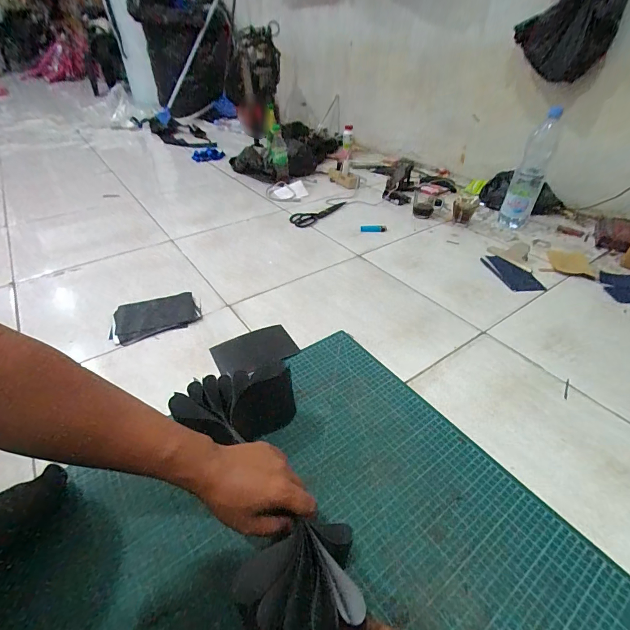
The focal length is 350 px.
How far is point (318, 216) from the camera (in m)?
1.178
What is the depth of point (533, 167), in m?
1.028
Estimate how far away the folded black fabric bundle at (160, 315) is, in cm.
77.7
